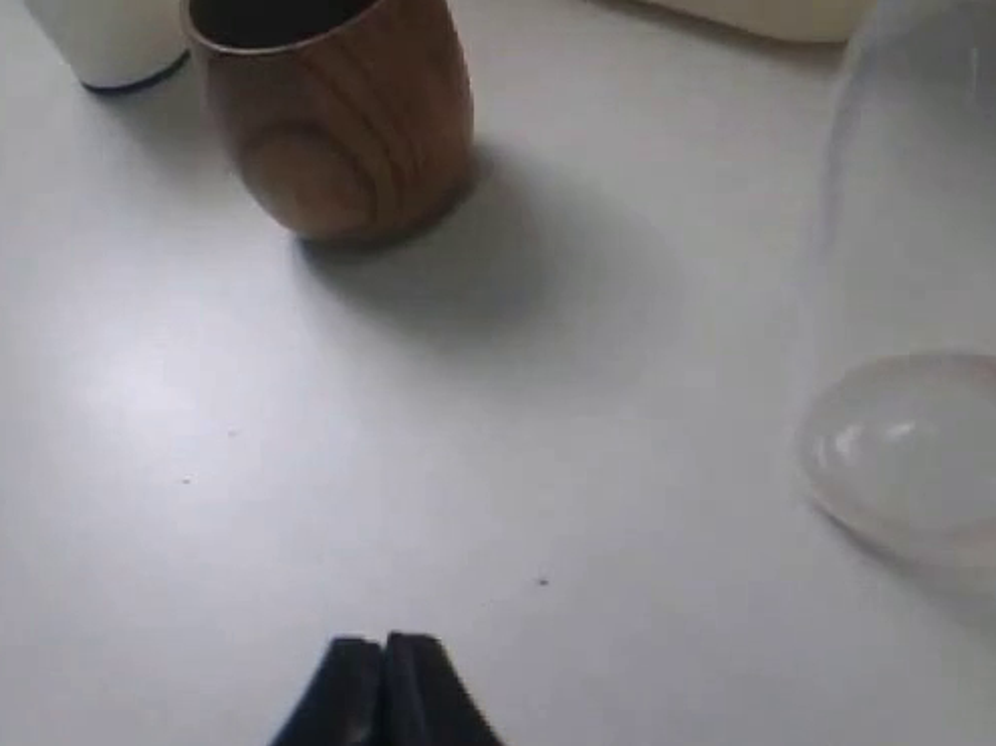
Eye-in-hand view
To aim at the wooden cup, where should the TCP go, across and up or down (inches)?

left: 0.4 inches; up: 2.5 inches

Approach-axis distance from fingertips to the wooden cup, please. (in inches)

roughly 6.6 inches

